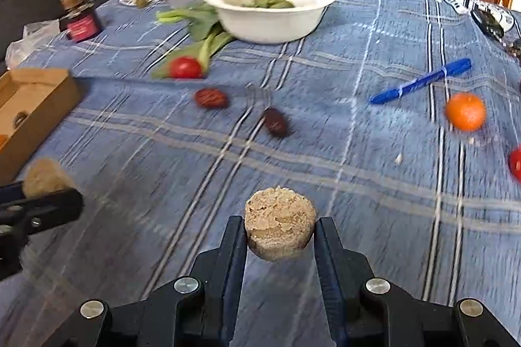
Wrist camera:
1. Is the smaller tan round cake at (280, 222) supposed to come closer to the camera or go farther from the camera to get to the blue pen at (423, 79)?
farther
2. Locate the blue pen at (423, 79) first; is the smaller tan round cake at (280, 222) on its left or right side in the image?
left
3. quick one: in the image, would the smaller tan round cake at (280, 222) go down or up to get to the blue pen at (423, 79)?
up
